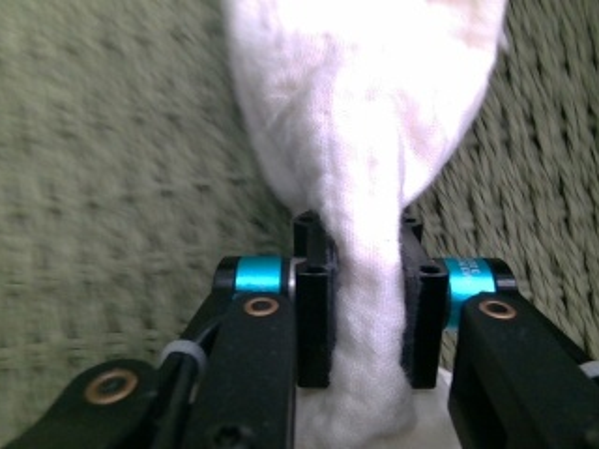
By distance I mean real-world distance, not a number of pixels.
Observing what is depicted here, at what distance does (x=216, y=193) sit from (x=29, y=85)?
0.204 ft

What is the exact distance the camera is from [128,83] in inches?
4.73

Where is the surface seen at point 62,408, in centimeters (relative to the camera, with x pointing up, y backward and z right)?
(-2.3, -5.1, -2.9)

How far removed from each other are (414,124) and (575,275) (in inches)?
2.96

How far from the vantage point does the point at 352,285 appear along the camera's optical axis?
0.084 m

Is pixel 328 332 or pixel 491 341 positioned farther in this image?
pixel 328 332

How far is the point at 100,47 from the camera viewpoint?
0.120 m

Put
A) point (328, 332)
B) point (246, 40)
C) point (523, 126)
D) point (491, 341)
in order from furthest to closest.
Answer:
point (523, 126)
point (246, 40)
point (328, 332)
point (491, 341)

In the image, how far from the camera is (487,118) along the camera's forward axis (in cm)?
12.2

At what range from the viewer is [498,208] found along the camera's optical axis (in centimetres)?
12.2

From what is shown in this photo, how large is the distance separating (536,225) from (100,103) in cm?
13.5

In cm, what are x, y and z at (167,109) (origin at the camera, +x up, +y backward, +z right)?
(3.4, -12.0, -3.9)

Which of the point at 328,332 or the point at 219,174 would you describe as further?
the point at 219,174

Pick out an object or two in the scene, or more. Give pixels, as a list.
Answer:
- white cloth [367, 141]

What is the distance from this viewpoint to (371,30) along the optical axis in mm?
95

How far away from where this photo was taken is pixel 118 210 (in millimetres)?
119

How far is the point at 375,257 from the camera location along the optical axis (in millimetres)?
84
